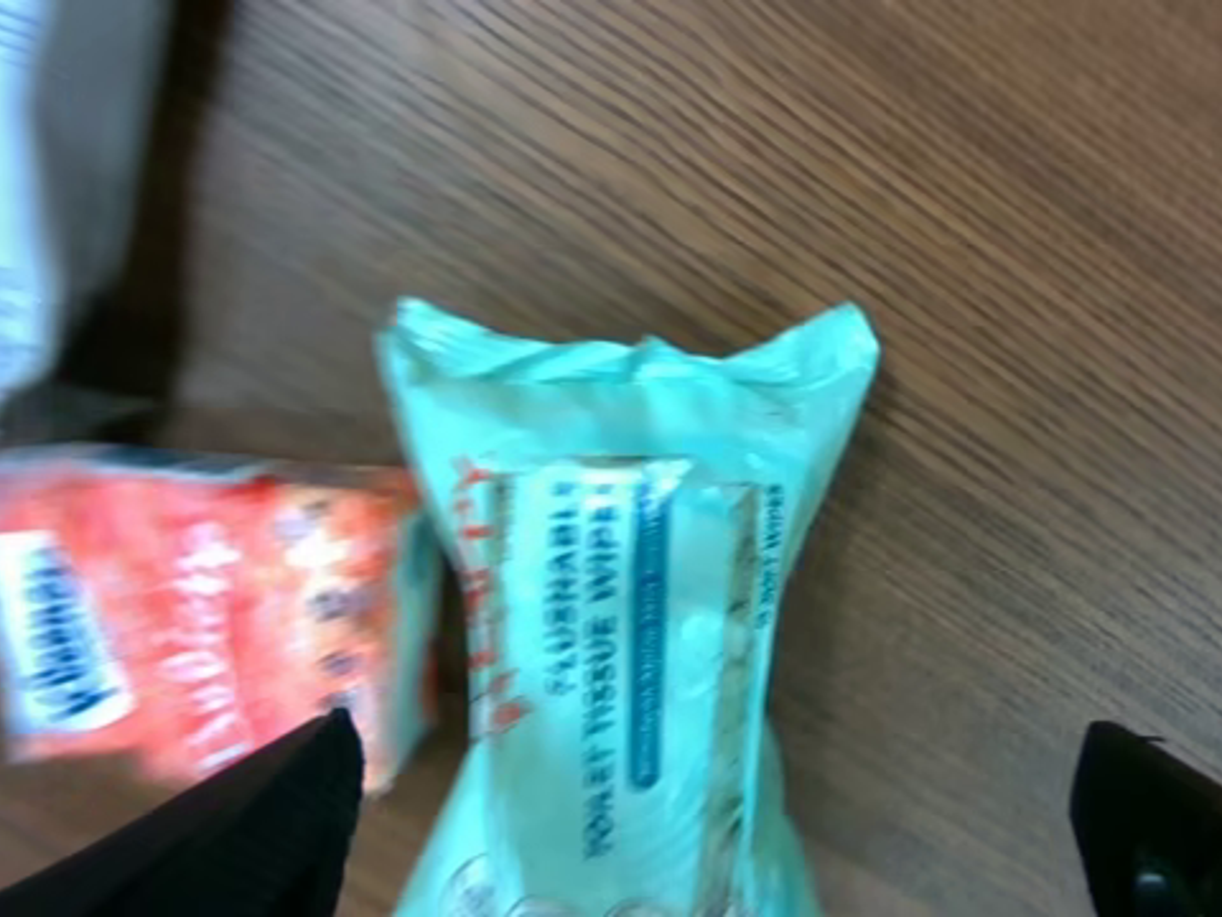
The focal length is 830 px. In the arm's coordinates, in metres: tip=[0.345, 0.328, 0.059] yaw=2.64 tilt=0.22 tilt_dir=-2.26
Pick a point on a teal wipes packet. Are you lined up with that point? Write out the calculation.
Teal wipes packet: at (625, 462)
Spot straight below the gripper: (706, 640)
Offset right in the image ≈ -0.012 m
Offset up in the image ≈ 0.026 m
Image right, in the arm's axes = (cos(yaw), sin(yaw)) = (cos(2.64), sin(2.64)) = (-0.877, 0.481)
Image up, in the arm's axes = (-sin(yaw), cos(yaw)) = (-0.481, -0.877)
Move = offset right × image right + offset up × image up = -0.012 × (-0.877, 0.481) + 0.026 × (-0.481, -0.877) = (-0.002, -0.029) m
Goal = tip + move = (0.345, 0.328) + (-0.002, -0.029) = (0.343, 0.299) m
Distance to move = √((-0.002)² + (-0.029)²) = 0.029 m
Lined up (within 0.02 m)? 0.029 ≥ 0.02, so no
